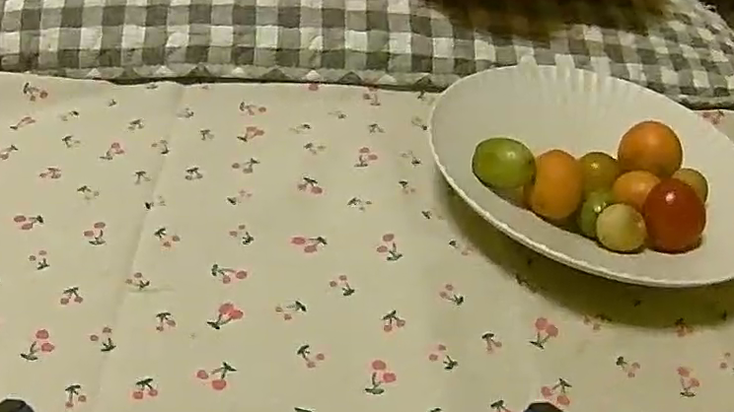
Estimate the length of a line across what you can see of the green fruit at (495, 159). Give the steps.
Physical size ≈ 3.4 cm
Edges: (474, 149), (532, 178)
Size in pixels = √((532 - 474)² + (178 - 149)²) = 65 px
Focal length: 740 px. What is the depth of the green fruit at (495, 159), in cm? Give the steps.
Distance = focal length · physical size / size in pixels = 740 · 3.4 / 65 = 38.7 cm
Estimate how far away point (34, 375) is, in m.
0.307
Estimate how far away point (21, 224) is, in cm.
38.5
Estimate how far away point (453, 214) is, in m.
0.397
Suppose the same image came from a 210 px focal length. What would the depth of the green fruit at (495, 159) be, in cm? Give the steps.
Distance = focal length · physical size / size in pixels = 210 · 3.4 / 65 = 11.0 cm
